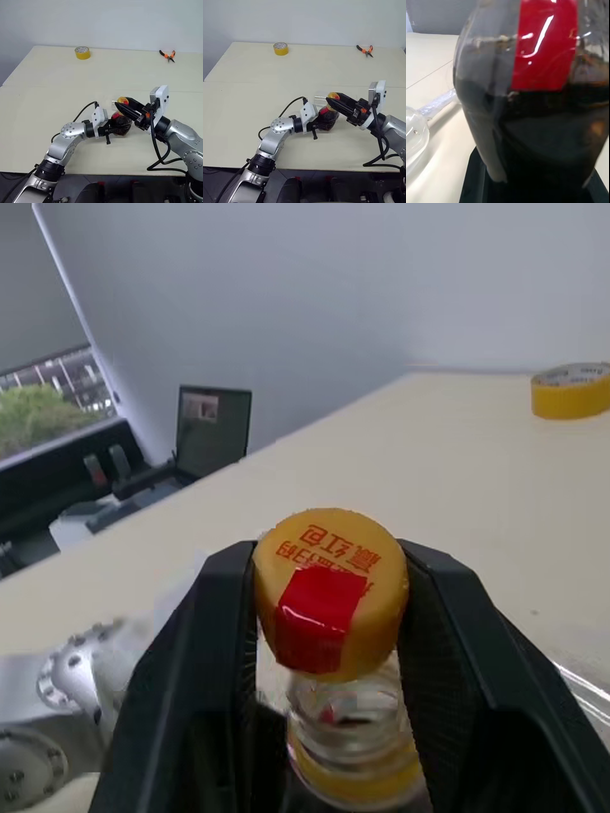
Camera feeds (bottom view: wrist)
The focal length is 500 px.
Input: If I drew a straight line from the yellow cap at (330, 592) to point (58, 704), how long would it be? Reply in plain English.
Output: The distance from the yellow cap at (330, 592) to point (58, 704) is 17.3 centimetres.
Input: Estimate depth: point (555, 429). Reply in plain English.
Output: The camera sees point (555, 429) at a depth of 54.1 centimetres.
Input: Could you figure out which of point (409, 379) and the yellow cap at (330, 592) is farther away? Reply in plain English.
Output: Given point (409, 379) and the yellow cap at (330, 592), the farther one from the lens is point (409, 379).
Input: At what distance from the camera does point (352, 524) appear? Reply in plain English.
Output: The depth at point (352, 524) is 8.9 centimetres.
Input: Who's closer to the camera, point (225, 662) or point (10, 583)? Reply in plain English.
Output: Comparing point (225, 662) and point (10, 583), the smaller distance from the camera belongs to point (225, 662).
Input: Camera-to-point (58, 704) range? Reply in plain English.
Output: The camera's distance to point (58, 704) comes out to 19.9 centimetres.
Input: Taking depth into account, what's the distance between point (225, 662) and point (10, 583)? Reply in plain English.
Output: Point (225, 662) and point (10, 583) sit about 63.5 centimetres from each other.
